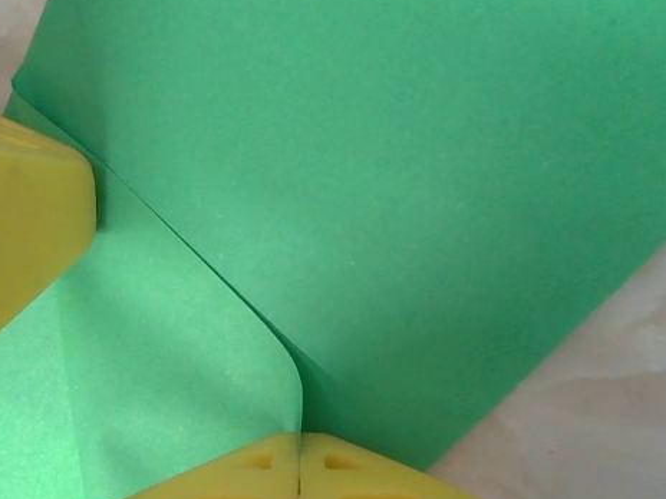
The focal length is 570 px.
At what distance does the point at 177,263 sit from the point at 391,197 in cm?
3.7

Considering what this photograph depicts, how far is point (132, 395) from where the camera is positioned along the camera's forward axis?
0.100 meters

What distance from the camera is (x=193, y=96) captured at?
8.6 centimetres

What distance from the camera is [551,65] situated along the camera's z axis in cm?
7.1

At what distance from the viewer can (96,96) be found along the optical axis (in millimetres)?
91

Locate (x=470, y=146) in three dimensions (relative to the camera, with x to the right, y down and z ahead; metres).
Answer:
(0.018, -0.014, 0.076)

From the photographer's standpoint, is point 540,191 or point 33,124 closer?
point 540,191

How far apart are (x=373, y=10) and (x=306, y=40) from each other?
0.010 m

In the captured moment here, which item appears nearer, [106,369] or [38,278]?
[38,278]

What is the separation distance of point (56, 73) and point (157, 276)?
0.126 feet

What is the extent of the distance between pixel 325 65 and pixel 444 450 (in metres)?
0.059

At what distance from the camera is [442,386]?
0.274 feet

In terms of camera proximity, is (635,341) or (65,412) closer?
(635,341)

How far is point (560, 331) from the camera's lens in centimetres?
7.7

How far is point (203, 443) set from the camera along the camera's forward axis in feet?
0.317

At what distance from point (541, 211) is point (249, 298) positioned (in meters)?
0.045

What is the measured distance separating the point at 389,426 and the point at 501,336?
0.073ft

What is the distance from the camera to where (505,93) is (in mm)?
73

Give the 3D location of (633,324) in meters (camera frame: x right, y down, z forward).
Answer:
(0.039, 0.010, 0.075)

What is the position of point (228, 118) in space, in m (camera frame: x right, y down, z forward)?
(-0.016, -0.020, 0.085)

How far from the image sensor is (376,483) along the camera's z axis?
73mm
